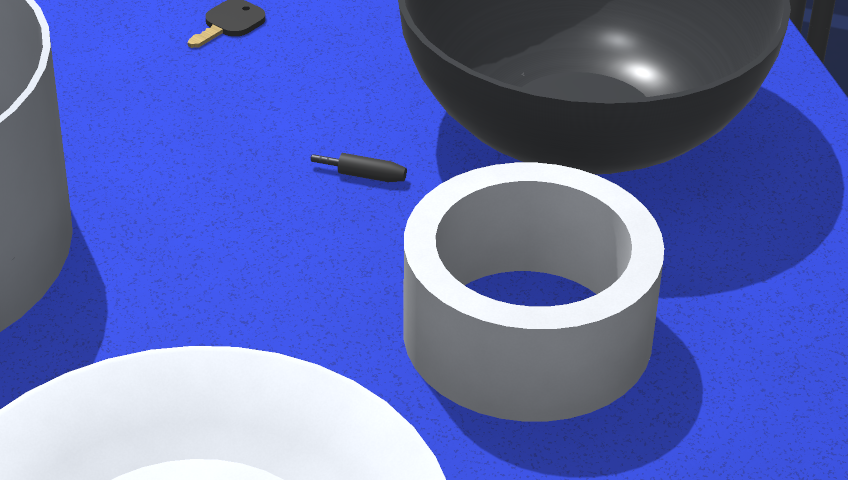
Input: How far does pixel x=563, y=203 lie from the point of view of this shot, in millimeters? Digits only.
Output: 702
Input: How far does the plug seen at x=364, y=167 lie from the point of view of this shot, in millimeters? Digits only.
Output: 771
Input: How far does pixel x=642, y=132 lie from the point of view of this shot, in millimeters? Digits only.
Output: 715
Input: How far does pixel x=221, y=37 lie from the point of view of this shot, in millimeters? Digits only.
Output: 864
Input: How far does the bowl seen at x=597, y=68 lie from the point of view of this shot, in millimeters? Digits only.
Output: 838
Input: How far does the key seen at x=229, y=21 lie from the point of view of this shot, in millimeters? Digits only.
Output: 870
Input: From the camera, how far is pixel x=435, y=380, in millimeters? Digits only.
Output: 671
